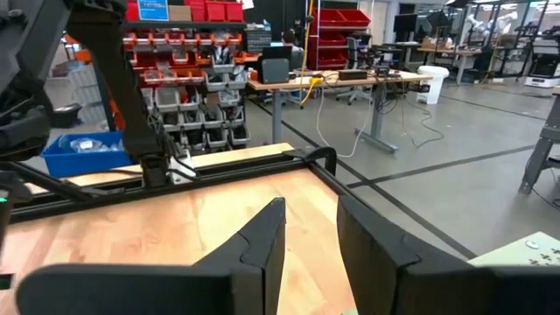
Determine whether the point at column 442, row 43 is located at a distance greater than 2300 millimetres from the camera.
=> yes
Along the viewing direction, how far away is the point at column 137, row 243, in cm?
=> The point at column 137, row 243 sits about 47.9 centimetres away.
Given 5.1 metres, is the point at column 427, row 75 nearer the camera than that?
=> yes
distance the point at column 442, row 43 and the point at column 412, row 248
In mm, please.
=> Approximately 6843 millimetres.
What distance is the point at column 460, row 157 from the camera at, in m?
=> Approximately 2.863 metres.
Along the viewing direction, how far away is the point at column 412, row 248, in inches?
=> Roughly 2.6 inches from the viewpoint.
